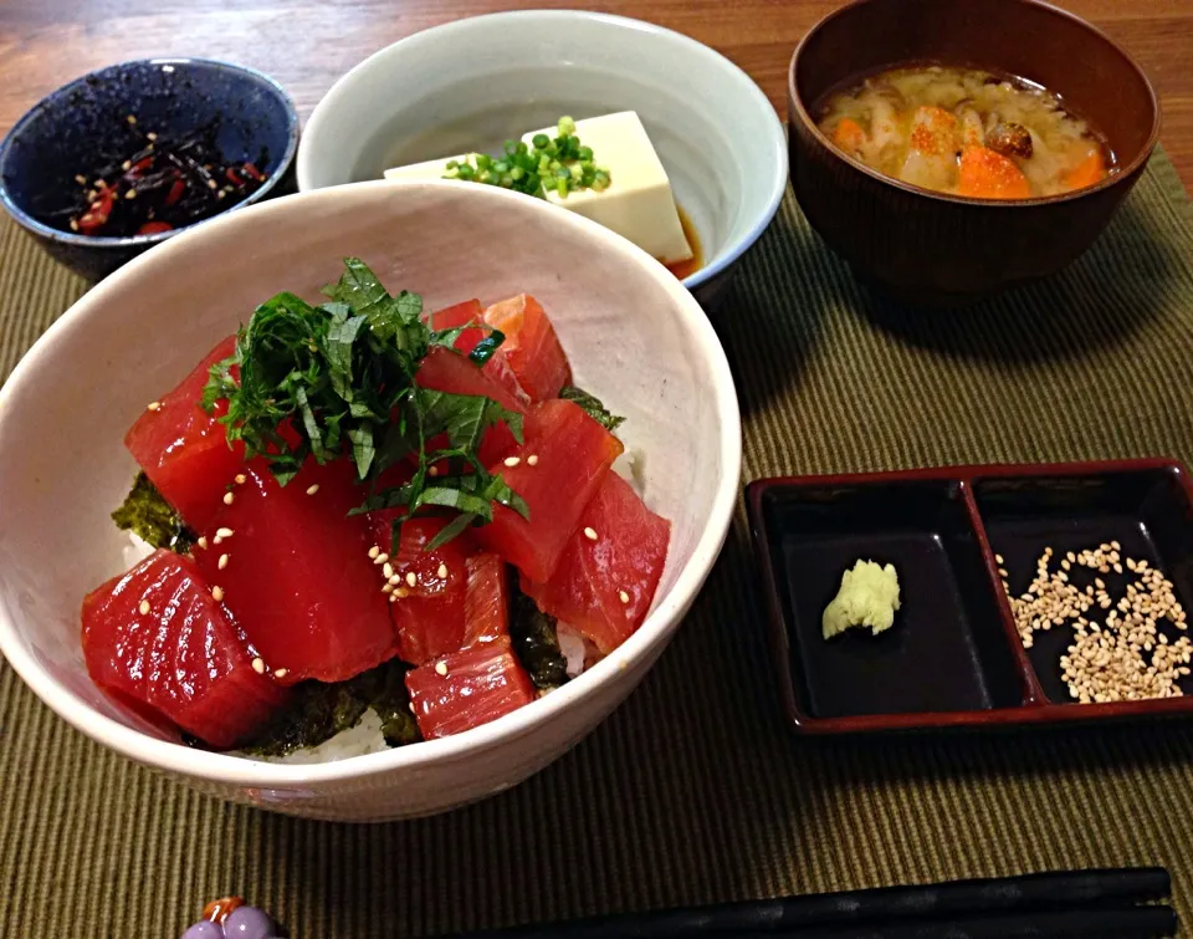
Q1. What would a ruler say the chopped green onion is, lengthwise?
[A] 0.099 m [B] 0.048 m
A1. [B]

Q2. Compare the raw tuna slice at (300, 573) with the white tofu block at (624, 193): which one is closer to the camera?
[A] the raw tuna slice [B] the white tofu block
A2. [A]

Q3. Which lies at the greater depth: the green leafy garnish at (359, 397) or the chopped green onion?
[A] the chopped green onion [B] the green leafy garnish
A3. [A]

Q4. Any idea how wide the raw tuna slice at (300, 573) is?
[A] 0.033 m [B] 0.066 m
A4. [A]

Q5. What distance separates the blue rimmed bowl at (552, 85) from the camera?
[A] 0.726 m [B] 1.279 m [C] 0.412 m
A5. [C]

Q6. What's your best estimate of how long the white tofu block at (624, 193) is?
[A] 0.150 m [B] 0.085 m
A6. [B]

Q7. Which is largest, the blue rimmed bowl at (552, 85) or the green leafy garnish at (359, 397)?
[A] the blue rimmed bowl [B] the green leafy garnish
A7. [A]

